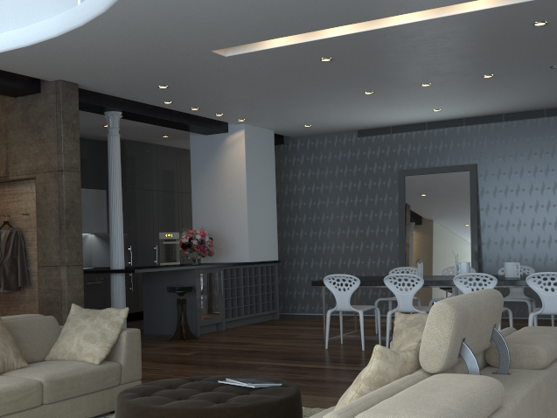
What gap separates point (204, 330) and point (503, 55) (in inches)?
206

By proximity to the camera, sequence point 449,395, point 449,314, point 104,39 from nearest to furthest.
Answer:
1. point 449,395
2. point 449,314
3. point 104,39

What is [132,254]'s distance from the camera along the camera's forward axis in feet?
41.4

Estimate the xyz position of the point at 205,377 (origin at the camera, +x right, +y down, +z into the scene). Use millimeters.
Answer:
(-459, 1052, 4799)

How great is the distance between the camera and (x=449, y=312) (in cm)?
277

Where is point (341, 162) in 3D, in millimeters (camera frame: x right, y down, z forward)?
(1023, -762, 12796)

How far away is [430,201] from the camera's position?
1202 centimetres

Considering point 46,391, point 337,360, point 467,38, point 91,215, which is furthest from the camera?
point 91,215

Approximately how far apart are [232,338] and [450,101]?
4250 mm

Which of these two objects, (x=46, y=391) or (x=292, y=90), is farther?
(x=292, y=90)

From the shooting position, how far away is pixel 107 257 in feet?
41.7

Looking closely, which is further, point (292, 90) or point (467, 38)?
point (292, 90)

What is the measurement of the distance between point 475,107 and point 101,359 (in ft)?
24.1

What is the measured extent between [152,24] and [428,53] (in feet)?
9.45

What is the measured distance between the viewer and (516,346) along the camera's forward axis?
3431mm

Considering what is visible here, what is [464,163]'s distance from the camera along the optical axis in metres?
11.9

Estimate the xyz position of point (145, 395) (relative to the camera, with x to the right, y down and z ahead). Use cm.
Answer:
(-74, 105, 428)

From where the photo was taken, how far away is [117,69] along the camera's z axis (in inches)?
307

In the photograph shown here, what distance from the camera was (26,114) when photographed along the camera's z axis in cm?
836

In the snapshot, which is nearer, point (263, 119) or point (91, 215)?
point (263, 119)

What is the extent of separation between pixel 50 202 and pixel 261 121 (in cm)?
408

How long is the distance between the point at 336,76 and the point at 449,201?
404cm

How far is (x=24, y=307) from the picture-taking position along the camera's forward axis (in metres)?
8.44
